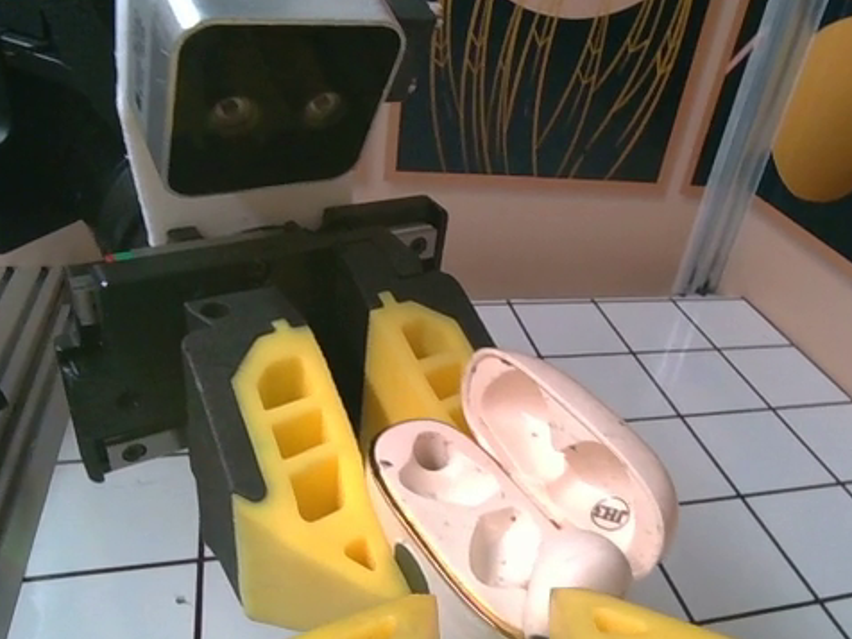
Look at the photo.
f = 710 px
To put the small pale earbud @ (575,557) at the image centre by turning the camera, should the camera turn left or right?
Right.
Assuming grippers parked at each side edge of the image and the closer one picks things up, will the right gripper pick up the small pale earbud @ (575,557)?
Yes.
